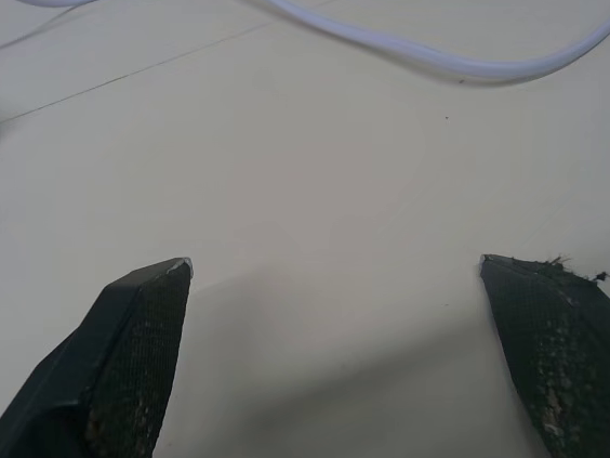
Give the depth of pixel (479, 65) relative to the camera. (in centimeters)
Pixel (479, 65) sits about 14.8 cm away.

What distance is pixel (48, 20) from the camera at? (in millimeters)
The camera is 253 mm from pixel (48, 20).

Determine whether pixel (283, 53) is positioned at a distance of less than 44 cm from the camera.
yes

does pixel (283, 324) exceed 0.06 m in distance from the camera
yes

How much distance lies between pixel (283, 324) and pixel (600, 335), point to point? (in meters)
Close to 0.066 m.

